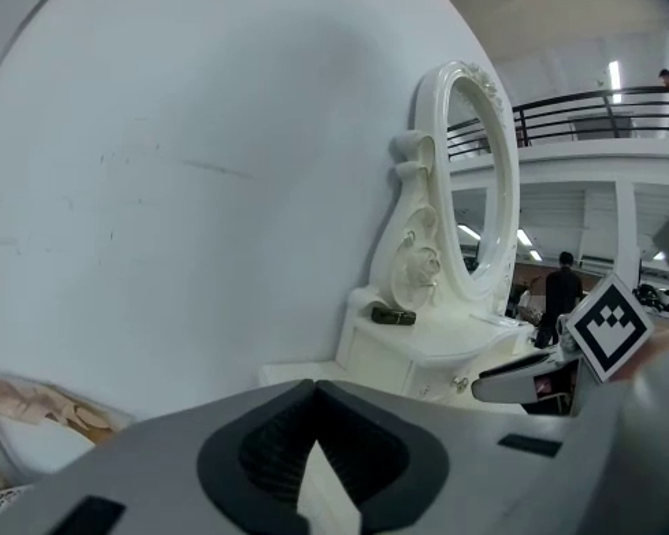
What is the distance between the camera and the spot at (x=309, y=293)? 29.4 cm
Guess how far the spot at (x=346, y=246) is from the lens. 31.8 cm
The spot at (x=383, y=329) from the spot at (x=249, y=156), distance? 28.6 cm
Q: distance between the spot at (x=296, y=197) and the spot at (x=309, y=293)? 13.6 cm
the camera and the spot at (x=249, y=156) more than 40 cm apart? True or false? False
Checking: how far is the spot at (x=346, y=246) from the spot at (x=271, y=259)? 11.8 cm
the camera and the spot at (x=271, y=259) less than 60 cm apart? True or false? True
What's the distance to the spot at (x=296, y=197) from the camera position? 26.8 cm
